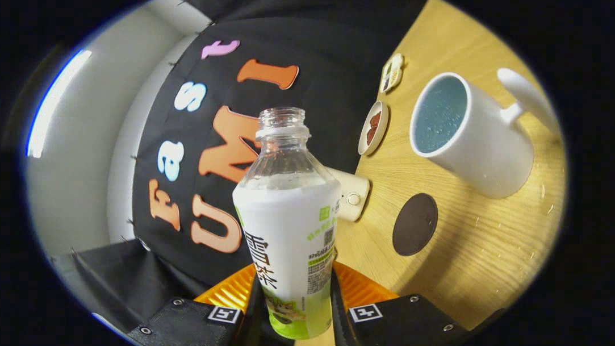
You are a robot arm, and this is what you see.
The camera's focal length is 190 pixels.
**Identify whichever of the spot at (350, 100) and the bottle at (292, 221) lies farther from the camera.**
The spot at (350, 100), by depth.

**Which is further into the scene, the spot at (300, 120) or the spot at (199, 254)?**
Farther: the spot at (199, 254)

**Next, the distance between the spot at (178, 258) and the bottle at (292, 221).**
Straight line: 118.9 cm.

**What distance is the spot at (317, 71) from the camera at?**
The camera is 68.8 cm from the spot at (317, 71).

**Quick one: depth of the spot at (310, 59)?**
Somewhere near 69.0 cm.

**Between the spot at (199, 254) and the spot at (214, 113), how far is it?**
Close to 82.8 cm.

